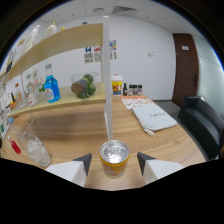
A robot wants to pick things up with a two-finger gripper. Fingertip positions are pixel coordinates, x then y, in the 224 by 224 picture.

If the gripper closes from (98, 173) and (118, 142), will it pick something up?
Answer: Yes

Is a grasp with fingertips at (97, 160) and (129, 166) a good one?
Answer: Yes

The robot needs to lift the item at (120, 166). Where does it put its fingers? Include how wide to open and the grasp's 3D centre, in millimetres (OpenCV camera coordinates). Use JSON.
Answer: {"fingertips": [[96, 158], [133, 158]], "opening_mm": 76, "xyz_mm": [5, 93, 158]}

